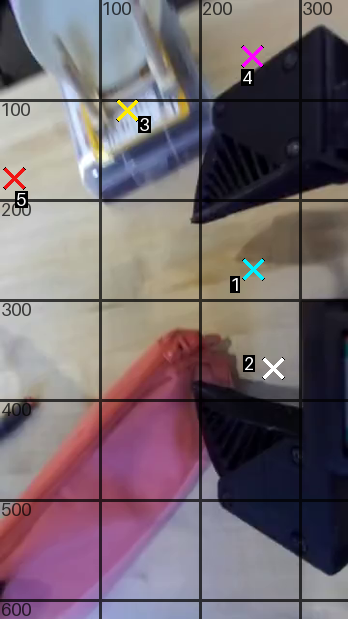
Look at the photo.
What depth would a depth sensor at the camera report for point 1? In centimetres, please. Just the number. 29.0
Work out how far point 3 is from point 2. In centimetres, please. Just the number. 26.2
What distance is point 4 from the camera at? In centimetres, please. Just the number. 34.0
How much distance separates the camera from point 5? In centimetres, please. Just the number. 40.8
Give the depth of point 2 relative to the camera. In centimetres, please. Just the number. 26.7
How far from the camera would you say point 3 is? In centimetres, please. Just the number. 32.5
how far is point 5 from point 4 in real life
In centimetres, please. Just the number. 28.3
